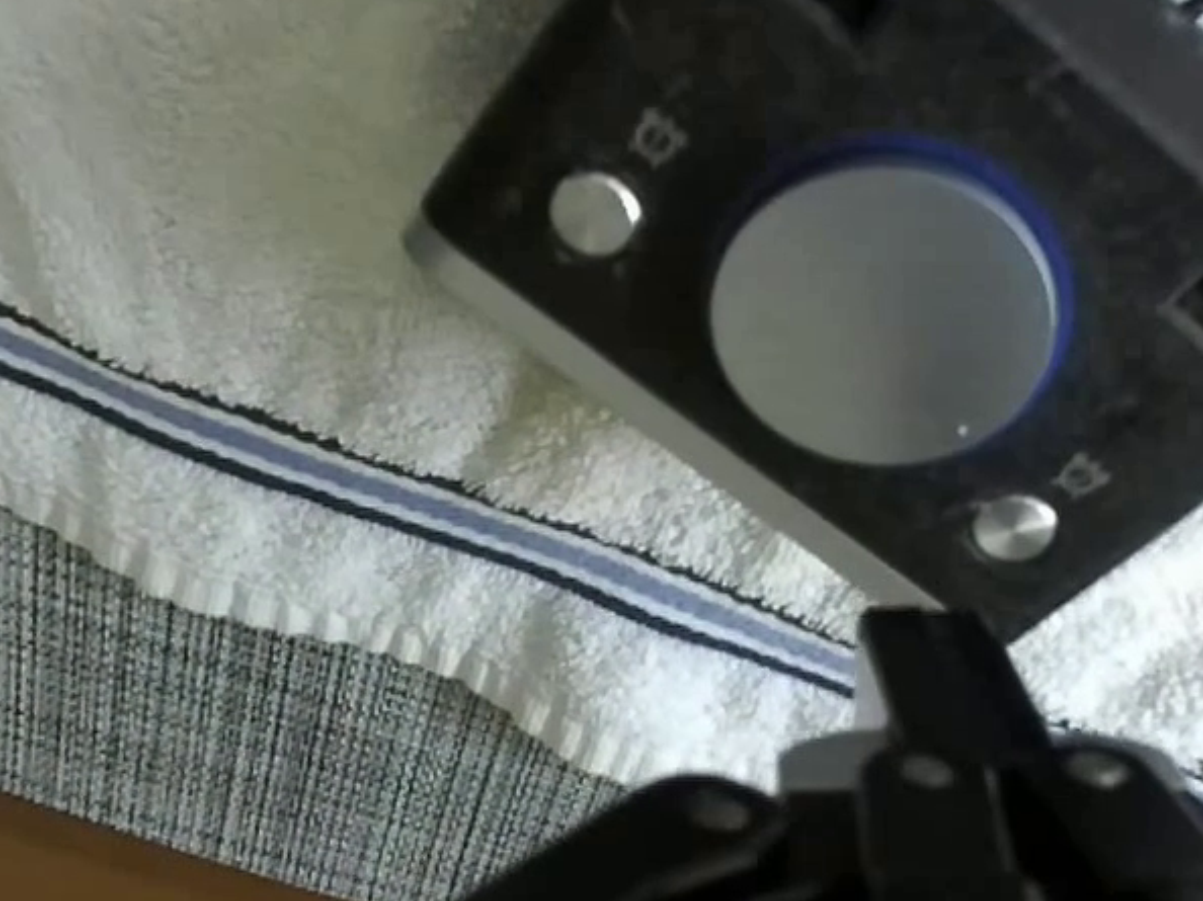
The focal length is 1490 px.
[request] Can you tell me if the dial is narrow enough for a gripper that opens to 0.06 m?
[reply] Yes.
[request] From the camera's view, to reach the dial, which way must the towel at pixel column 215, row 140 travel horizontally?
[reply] Right.
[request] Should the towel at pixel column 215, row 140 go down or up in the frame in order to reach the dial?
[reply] Down.
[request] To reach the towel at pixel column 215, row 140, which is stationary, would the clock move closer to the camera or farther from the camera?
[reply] Farther.
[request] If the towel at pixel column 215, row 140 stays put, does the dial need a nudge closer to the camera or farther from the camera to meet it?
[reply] Farther.
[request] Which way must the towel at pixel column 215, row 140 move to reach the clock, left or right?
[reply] Right.
